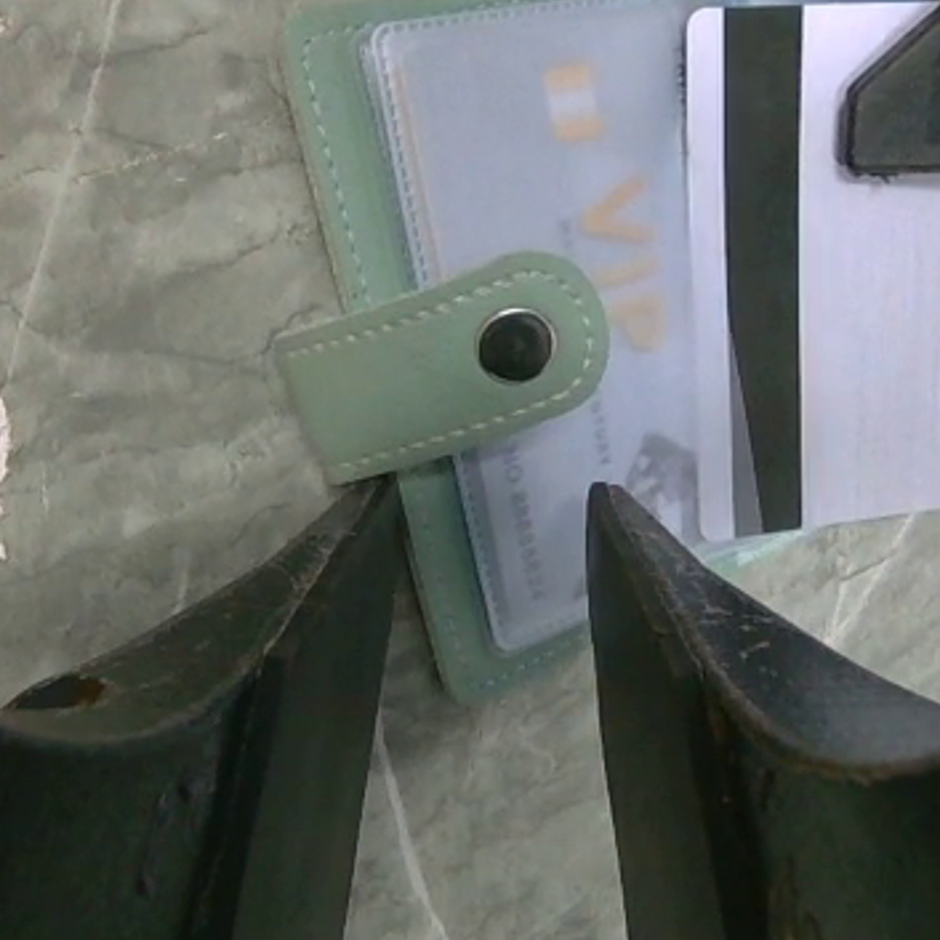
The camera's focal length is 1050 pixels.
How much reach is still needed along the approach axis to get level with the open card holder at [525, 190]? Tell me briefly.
0.042 meters or so.
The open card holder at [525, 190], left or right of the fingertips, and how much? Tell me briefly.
My estimate is 0.003 meters right.
